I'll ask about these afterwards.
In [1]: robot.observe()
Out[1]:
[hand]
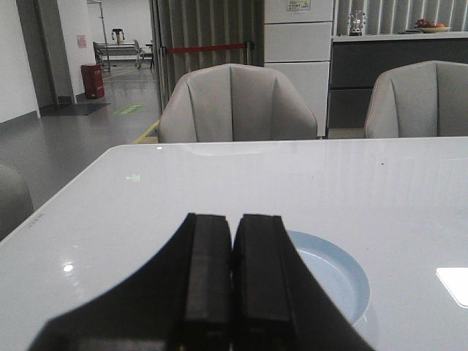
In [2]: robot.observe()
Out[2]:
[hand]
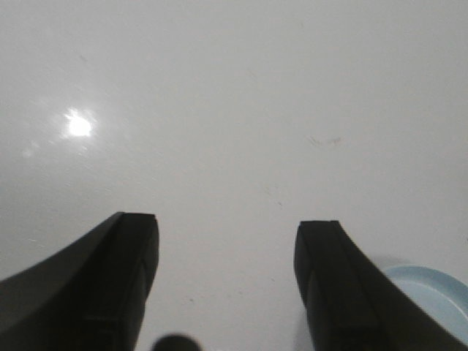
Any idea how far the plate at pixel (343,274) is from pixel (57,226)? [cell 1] 41.4 cm
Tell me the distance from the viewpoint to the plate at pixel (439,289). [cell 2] 35.1 cm
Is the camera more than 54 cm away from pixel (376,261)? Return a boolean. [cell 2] false
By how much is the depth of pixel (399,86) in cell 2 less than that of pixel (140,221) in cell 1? 12.4 cm
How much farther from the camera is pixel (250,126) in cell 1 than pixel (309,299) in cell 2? 109.2 cm
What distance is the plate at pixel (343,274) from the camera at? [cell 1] 41.3 cm
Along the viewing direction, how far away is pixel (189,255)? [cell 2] 32.8 cm
